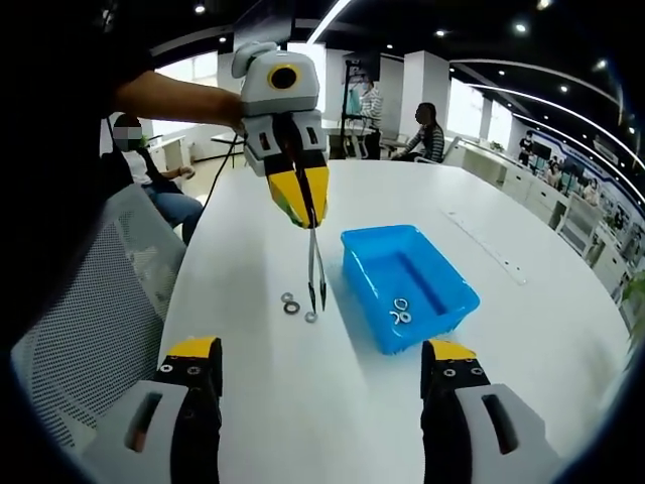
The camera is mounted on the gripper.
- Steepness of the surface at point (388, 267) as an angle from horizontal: 2°
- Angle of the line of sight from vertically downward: 54°
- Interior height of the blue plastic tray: 50 mm
